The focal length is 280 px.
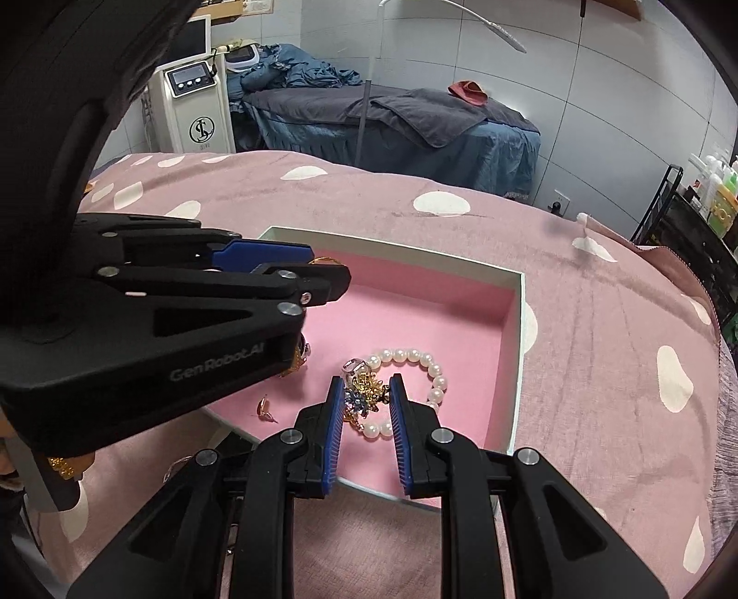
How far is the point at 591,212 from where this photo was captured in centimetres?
86.8

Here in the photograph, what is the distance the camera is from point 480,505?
0.050 metres

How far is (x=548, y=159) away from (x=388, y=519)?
134.6cm

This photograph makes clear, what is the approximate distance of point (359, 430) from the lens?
154 mm

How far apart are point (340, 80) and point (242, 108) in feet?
2.074

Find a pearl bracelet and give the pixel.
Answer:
(415, 358)

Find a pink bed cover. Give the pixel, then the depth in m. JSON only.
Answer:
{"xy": [599, 345], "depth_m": 0.173}

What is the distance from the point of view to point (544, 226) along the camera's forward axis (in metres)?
0.287

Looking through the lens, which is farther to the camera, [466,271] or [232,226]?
[232,226]

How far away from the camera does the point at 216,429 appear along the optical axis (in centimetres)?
15.6

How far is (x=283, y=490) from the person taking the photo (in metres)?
0.058

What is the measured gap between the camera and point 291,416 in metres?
0.163

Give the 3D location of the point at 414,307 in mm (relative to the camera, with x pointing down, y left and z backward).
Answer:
(-2, -35, -214)

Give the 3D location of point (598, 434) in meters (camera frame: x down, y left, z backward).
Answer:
(0.083, -0.153, -0.129)

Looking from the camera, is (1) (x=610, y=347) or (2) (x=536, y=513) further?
(1) (x=610, y=347)

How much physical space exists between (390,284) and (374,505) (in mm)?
156

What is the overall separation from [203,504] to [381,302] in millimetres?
187

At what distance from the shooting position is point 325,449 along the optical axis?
0.076 m

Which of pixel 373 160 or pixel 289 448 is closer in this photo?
pixel 289 448
